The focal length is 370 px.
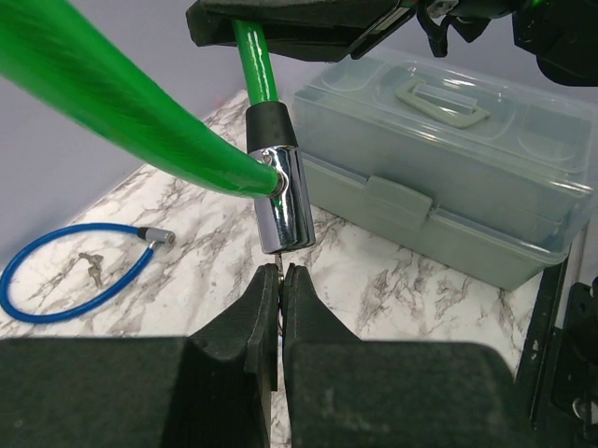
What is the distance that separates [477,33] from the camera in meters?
0.252

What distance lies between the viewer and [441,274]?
56.1 centimetres

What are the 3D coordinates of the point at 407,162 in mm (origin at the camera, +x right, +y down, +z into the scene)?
(138, -86, 476)

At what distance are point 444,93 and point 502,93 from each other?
7.9cm

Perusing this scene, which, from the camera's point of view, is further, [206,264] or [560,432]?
[206,264]

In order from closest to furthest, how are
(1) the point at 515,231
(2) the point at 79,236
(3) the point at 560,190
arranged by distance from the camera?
(3) the point at 560,190
(1) the point at 515,231
(2) the point at 79,236

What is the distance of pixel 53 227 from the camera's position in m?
0.613

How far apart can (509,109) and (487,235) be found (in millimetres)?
164

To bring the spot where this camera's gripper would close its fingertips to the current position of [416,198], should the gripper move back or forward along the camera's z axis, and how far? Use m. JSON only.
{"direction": "forward", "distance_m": 0.327}

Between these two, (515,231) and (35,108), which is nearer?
(515,231)

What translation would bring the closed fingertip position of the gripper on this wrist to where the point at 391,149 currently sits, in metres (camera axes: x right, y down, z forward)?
(0.124, -0.122, 0.328)

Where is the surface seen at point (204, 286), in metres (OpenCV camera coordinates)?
(-0.147, 0.086, 0.549)

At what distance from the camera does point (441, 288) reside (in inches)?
21.47

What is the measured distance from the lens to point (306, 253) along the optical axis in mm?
586

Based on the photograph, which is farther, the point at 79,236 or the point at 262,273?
the point at 79,236

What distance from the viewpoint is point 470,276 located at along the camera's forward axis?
1.829ft

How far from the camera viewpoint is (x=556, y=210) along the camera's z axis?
0.417m

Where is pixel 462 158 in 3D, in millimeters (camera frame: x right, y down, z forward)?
(192, -84, 435)

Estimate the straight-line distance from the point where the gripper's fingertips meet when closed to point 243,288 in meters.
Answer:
0.410

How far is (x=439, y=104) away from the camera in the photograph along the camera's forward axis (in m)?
0.472

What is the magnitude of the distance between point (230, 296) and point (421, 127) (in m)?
0.349

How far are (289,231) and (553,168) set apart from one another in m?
0.397

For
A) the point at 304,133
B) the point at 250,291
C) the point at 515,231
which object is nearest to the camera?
the point at 250,291

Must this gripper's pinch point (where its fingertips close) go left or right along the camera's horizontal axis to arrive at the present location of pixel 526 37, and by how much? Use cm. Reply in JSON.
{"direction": "right", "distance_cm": 13.9}

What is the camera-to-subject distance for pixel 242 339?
0.076 meters

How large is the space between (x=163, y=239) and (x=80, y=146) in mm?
213

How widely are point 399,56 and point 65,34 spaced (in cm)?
57.8
